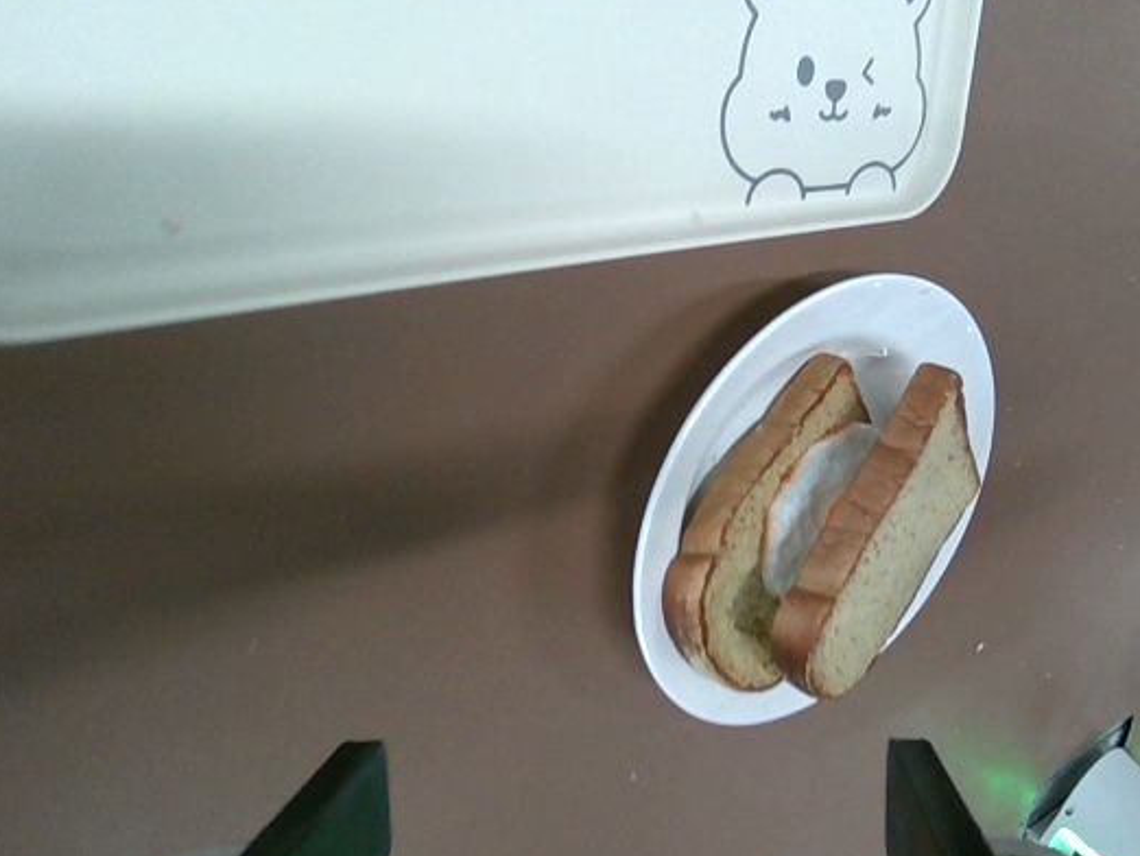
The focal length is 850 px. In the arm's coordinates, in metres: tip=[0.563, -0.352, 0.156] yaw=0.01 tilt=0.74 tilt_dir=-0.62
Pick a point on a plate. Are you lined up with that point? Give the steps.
Plate: pixel (916, 341)
Where the gripper would land if it went straight down: (374, 449)
Offset right in the image ≈ 0.242 m
Offset up in the image ≈ -0.018 m (measured parallel to the ground, though from here the point appears above the landing spot)
Image right, in the arm's axes = (cos(yaw), sin(yaw)) = (cos(0.01), sin(0.01)) = (1.000, 0.010)
Image up, in the arm's axes = (-sin(yaw), cos(yaw)) = (-0.010, 1.000)
Move = offset right × image right + offset up × image up = 0.242 × (1.000, 0.010) + (-0.018) × (-0.010, 1.000) = (0.242, -0.016) m
Target = tip + move = (0.563, -0.352) + (0.242, -0.016) = (0.805, -0.368) m
Length of the move = √(0.242² + (-0.016)²) = 0.243 m
Lined up (within 0.02 m)? 0.243 ≥ 0.02, so no
